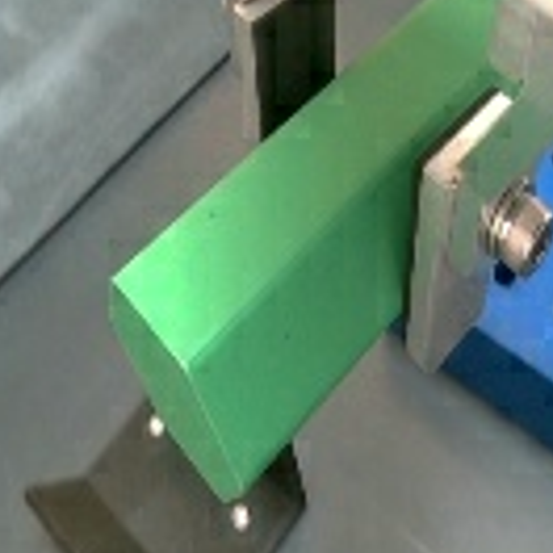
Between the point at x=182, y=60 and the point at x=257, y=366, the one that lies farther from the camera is the point at x=182, y=60.
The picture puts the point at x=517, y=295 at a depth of 14 inches.
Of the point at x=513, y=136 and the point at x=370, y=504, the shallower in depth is the point at x=513, y=136.
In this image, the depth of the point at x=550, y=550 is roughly 13 inches.
